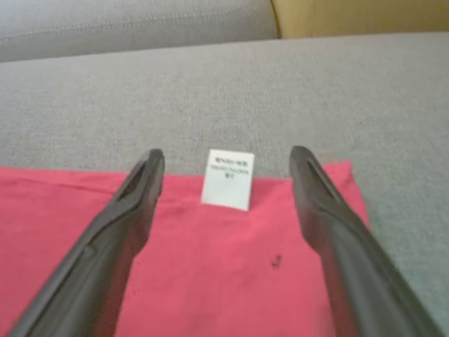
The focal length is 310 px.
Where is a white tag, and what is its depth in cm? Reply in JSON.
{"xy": [229, 172], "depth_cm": 18.9}
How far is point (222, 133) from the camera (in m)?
0.22
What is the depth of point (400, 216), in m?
0.17
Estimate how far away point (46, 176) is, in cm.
19.9
